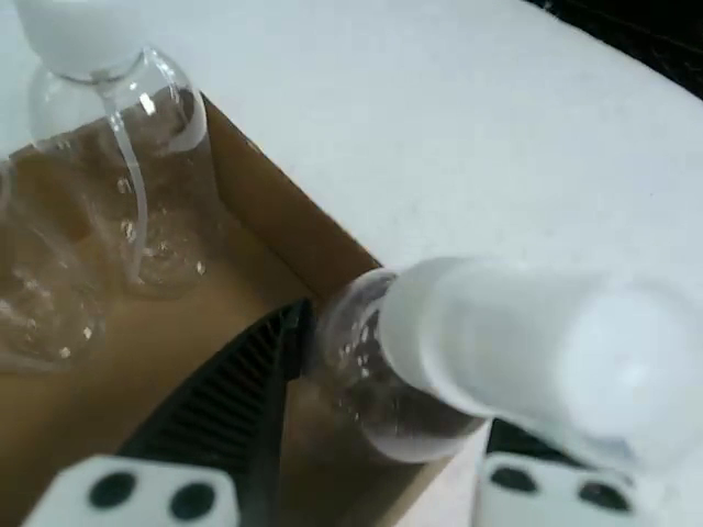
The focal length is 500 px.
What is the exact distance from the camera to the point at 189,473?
78 mm

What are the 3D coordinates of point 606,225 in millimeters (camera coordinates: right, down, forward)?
(111, -13, 213)

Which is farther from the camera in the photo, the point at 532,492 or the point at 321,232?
the point at 321,232

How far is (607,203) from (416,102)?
9.5 cm

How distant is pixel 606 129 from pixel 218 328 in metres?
0.196

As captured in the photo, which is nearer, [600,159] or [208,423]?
[208,423]

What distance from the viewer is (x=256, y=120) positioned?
212 millimetres

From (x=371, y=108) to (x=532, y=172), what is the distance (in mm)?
76

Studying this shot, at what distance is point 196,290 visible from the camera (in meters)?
0.181

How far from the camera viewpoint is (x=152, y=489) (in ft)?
0.243

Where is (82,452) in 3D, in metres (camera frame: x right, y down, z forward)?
(-0.082, 0.061, 0.156)

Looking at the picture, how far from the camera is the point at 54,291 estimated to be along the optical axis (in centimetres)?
17.2

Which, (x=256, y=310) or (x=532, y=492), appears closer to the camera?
(x=532, y=492)

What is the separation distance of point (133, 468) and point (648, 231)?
217mm

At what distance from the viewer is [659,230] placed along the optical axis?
0.705 feet

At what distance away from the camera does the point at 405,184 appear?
207 millimetres

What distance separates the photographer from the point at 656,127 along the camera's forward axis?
23.7cm
